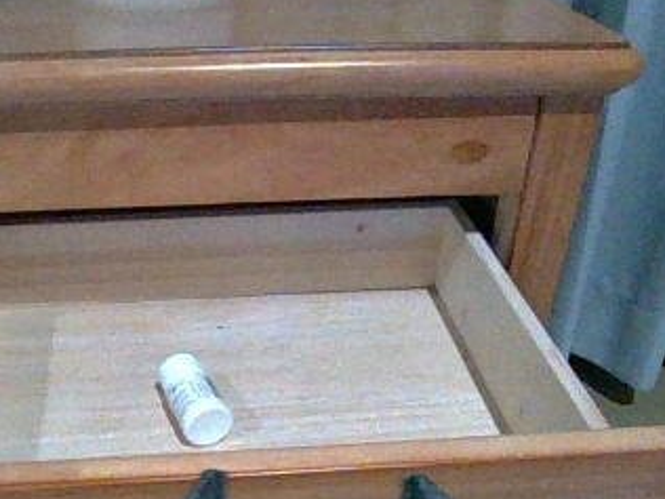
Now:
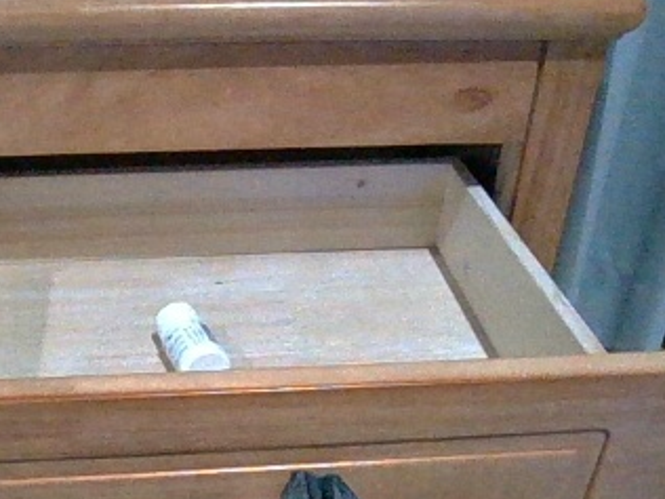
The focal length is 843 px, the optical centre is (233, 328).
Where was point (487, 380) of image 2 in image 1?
[484, 460]
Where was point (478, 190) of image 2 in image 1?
[477, 237]
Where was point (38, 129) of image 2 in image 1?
[40, 186]
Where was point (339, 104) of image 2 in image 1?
[338, 158]
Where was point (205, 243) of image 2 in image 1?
[206, 287]
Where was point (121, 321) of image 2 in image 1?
[123, 368]
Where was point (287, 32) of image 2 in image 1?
[286, 91]
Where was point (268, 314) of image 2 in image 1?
[268, 363]
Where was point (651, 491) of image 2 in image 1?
out of view
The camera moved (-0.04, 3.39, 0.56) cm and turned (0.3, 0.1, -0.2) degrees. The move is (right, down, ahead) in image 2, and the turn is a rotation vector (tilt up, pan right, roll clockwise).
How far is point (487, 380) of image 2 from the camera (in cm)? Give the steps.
Same point in image 1: (484, 460)
Lens distortion: small
With the camera's turn undone = (484, 460) rotated by (-0.3, -0.1, 0.2) degrees = (482, 465)
Parallax in y = 465 - 380 = 85 px
Pixels from centre = 465 - 328 = 137 px
Depth = (focal length · move down - pixels from centre · move ahead) / parallax = (843 · 3.39 - 137 · 0.56) / 85 = (2857.77 - 76.72) / 85 = 2781.05 / 85 = 32.7 cm
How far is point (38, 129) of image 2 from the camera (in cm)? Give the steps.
Same point in image 1: (40, 186)
Lens distortion: small
With the camera's turn undone = (40, 186) rotated by (-0.3, -0.1, 0.2) degrees = (39, 190)
Parallax in y = 190 - 129 = 61 px
Pixels from centre = 190 - 328 = -138 px
Depth = (focal length · move down - pixels from centre · move ahead) / parallax = (843 · 3.39 - (-138) · 0.56) / 61 = (2857.77 - (-77.28)) / 61 = 2935.05 / 61 = 48.1 cm
